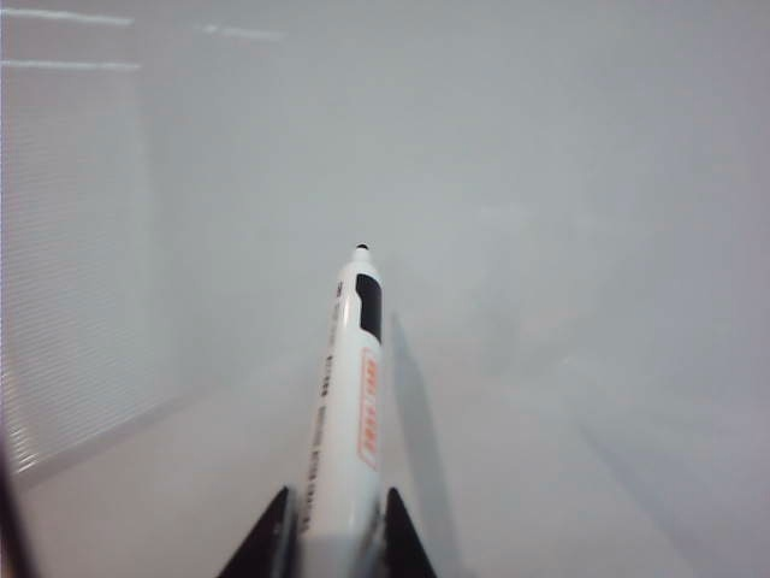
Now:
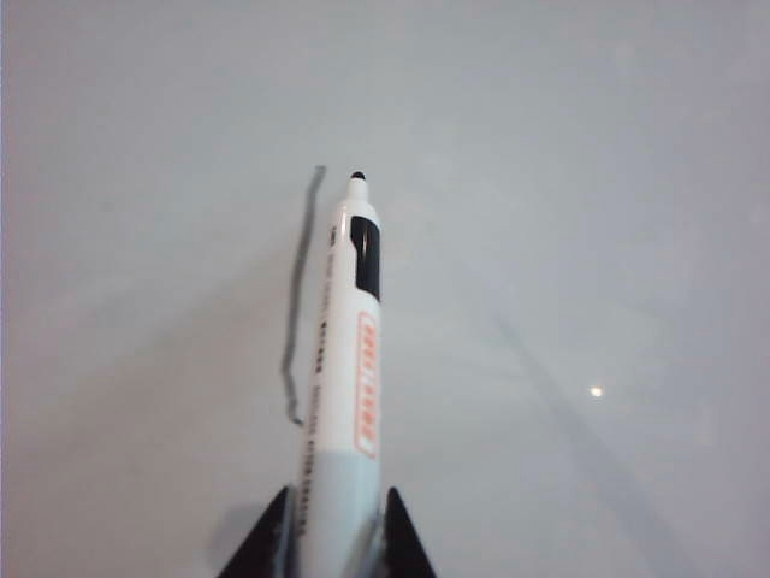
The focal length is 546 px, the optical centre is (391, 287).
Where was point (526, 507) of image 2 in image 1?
[712, 549]
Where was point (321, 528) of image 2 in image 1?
moved
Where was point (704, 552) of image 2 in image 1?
out of view
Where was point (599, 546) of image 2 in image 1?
out of view
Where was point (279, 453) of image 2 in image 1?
[426, 474]
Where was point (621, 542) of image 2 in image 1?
out of view
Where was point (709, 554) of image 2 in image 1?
out of view
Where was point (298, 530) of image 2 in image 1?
on the gripper
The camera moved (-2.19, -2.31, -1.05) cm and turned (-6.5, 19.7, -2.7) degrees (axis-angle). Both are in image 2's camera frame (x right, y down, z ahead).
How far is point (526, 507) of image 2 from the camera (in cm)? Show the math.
In image 1: (712, 549)
Lens distortion: small
Corrected for the turn = (712, 549) rotated by (6.5, -19.7, 2.7) degrees = (478, 459)
Disparity in x = 478 - 526 = -48 px
Pixels from centre = 478 - 391 = 87 px
Depth = (focal length · move right - pixels from centre · move ahead) / disparity = (546 · (-2.19) - 87 · (-1.05)) / (-48) = (-1195.74 - (-91.35)) / (-48) = -1104.39 / (-48) = 23.0 cm
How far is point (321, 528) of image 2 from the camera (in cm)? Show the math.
In image 1: it moved, so can't triangulate
Estimated depth ≈ 8.8 cm
